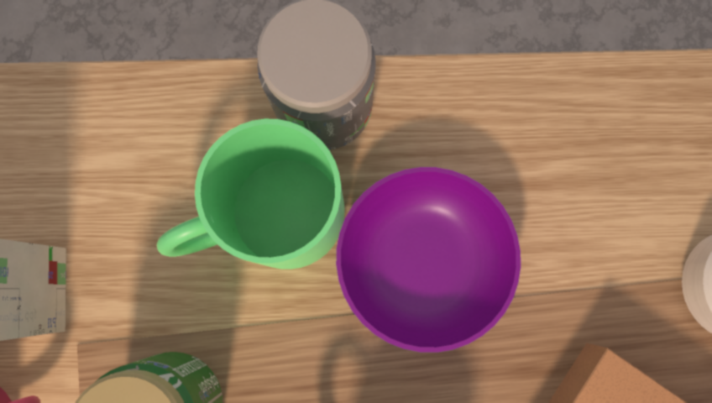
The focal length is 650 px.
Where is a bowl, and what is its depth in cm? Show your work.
Position in the image: (428, 259)
Edges: (428, 167), (428, 352)
Apparent size = 352 − 167 = 185 px
Actual size ≈ 11.6 cm
Distance = focal length × actual size / apparent size = 650 × 11.6 / 185 = 40.8 cm
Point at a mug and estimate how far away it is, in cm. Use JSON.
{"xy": [264, 197], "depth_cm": 44.6}
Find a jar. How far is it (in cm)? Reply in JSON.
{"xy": [318, 69], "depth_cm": 35.3}
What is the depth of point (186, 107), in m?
0.459
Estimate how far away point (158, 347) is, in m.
0.435
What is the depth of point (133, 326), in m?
0.439
